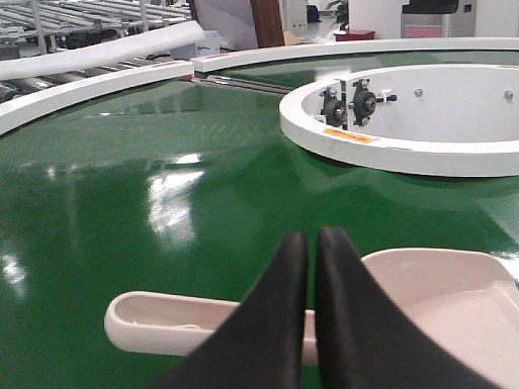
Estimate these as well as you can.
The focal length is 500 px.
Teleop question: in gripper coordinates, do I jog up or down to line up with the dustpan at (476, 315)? Down.
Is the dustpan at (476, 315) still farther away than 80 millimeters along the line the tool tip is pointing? Yes.
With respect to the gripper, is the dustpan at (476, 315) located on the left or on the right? Right.
